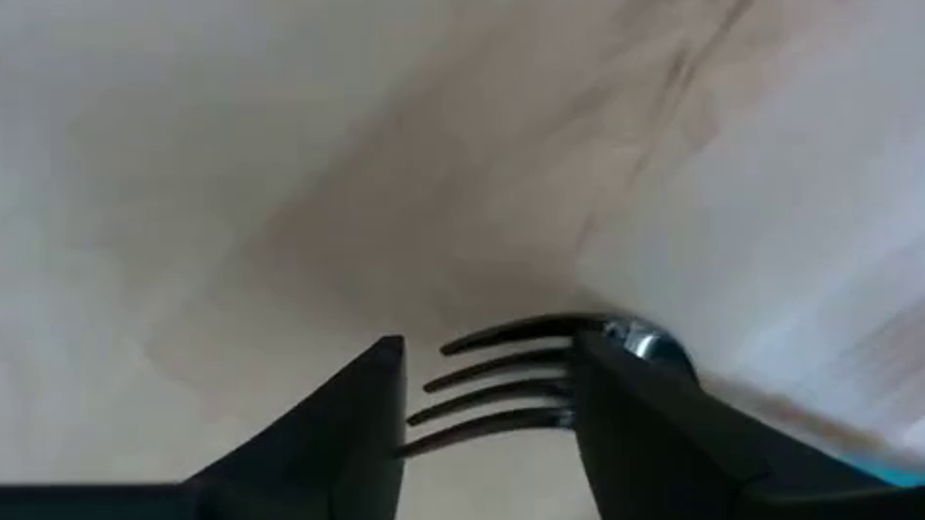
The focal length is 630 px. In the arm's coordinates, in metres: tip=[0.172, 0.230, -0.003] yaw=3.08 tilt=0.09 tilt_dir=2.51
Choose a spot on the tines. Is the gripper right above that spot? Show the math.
Tines: at (503, 389)
Where the gripper would land: (477, 336)
Offset right in the picture ~ 0.005 m
Offset up in the picture ~ -0.013 m
Picture right, in the arm's axes = (cos(yaw), sin(yaw)) = (cos(3.08), sin(3.08)) = (-0.998, 0.062)
Picture up, in the arm's axes = (-sin(yaw), cos(yaw)) = (-0.062, -0.998)
Move = offset right * picture right + offset up * picture up = 0.005 * (-0.998, 0.062) + (-0.013) * (-0.062, -0.998) = (-0.004, 0.013) m
Target = tip + move = (0.172, 0.230) + (-0.004, 0.013) = (0.168, 0.243) m
Length of the move = sqrt((-0.004)**2 + 0.013**2) = 0.014 m
Lined up (within 0.02 m)? 0.014 < 0.02, so yes
